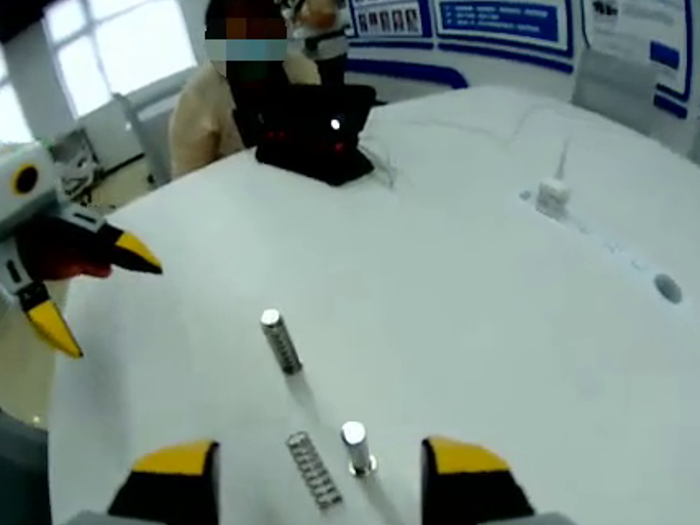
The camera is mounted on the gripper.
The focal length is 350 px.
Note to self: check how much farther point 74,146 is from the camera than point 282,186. roughly 248.9 cm
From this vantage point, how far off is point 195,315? roughly 30.5 cm
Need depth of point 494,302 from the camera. roughly 27.1 cm
